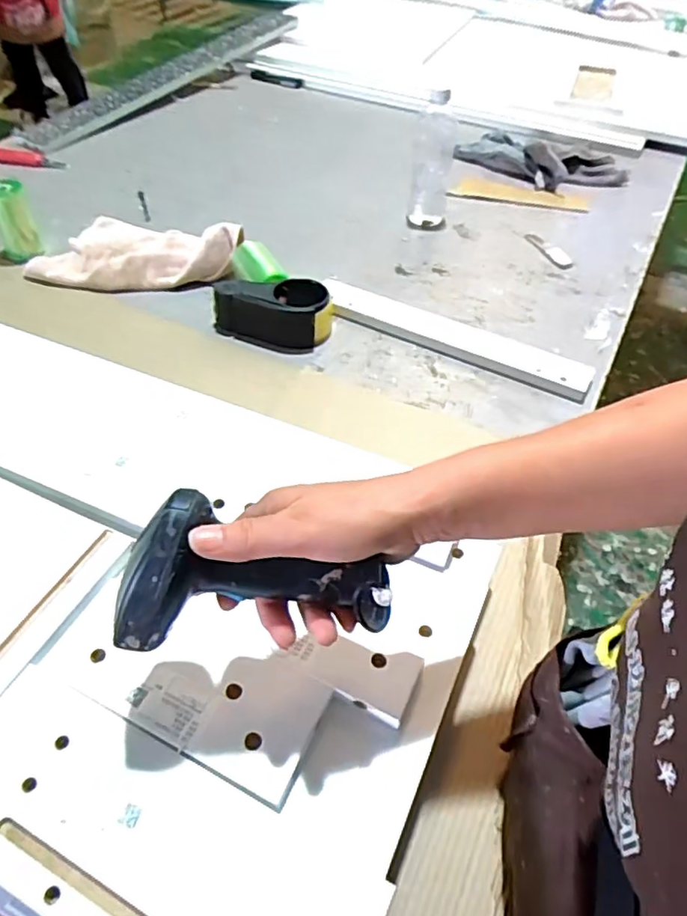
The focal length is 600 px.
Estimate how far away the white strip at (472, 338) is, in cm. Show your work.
Endpoints: (332, 297), (590, 386)
Actual size: about 36.9 cm
Apparent size = sqrt((590 - 332)^2 + (386 - 297)^2) = 273 px
Depth = focal length * actual size / apparent size = 600 * 36.9 / 273 = 81.1 cm
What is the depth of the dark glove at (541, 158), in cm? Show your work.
Endpoints: (455, 147), (629, 180)
Actual size: about 32.9 cm
Apparent size = sqrt((629 - 455)^2 + (180 - 147)^2) = 177 px
Depth = focal length * actual size / apparent size = 600 * 32.9 / 177 = 111.5 cm
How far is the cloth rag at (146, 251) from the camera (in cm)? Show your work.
Endpoints: (30, 259), (230, 269)
Actual size: about 29.0 cm
Apparent size = sqrt((230 - 30)^2 + (269 - 259)^2) = 200 px
Depth = focal length * actual size / apparent size = 600 * 29.0 / 200 = 87.0 cm
